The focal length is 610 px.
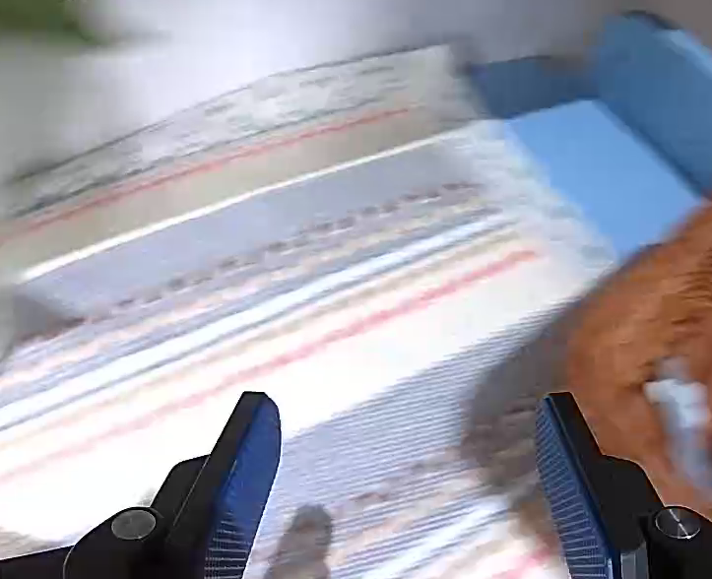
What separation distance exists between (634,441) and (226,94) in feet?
0.88

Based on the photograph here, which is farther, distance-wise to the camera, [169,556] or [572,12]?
[572,12]

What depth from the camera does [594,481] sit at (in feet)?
0.27

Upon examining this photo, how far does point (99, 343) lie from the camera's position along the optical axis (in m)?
0.25

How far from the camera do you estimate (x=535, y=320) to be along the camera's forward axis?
0.931 feet

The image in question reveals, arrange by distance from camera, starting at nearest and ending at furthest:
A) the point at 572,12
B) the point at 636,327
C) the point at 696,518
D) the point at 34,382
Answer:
the point at 696,518
the point at 636,327
the point at 34,382
the point at 572,12

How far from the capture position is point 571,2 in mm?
392

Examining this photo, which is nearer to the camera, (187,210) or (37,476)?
(37,476)

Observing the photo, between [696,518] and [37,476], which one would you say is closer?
[696,518]

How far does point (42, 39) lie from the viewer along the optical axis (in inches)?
4.21

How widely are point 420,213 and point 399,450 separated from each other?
12.9cm

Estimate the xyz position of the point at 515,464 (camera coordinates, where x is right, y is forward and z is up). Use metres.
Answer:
(0.065, 0.241, -0.074)

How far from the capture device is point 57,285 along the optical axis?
0.26 metres

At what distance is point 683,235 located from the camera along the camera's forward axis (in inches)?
9.33

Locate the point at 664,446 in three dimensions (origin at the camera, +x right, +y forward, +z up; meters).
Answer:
(0.132, 0.233, -0.071)

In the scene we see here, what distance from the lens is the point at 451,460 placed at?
24.1 centimetres

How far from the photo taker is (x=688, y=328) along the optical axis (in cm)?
27.5

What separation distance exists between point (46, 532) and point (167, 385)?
3.21 inches

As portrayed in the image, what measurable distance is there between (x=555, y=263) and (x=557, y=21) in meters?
0.21

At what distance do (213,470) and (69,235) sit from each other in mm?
230

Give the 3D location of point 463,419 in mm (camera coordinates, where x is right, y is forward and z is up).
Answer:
(45, 251, -56)

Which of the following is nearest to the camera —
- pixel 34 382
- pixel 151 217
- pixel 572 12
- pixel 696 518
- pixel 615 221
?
pixel 696 518
